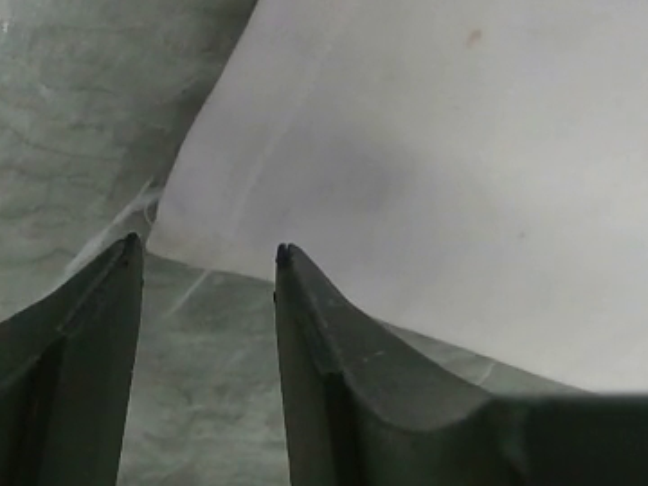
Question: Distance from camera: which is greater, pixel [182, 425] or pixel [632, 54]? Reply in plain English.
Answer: Between pixel [182, 425] and pixel [632, 54], the one lying at greater depth is pixel [182, 425].

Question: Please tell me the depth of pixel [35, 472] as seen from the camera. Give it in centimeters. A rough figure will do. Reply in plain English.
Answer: The camera is separated from pixel [35, 472] by 7cm.

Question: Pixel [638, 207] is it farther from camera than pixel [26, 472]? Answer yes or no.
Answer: yes

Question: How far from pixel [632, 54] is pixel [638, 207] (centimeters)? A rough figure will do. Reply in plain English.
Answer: The distance from pixel [638, 207] to pixel [632, 54] is 5cm.

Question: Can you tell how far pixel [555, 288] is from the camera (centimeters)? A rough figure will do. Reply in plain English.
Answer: Seen from the camera, pixel [555, 288] lies at a depth of 23cm.

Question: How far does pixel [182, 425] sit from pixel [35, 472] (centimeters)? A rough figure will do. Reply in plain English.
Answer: Pixel [182, 425] lies at a distance from pixel [35, 472] of about 15cm.

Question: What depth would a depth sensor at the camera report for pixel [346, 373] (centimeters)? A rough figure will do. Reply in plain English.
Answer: From the look of it, pixel [346, 373] is 8cm from the camera.

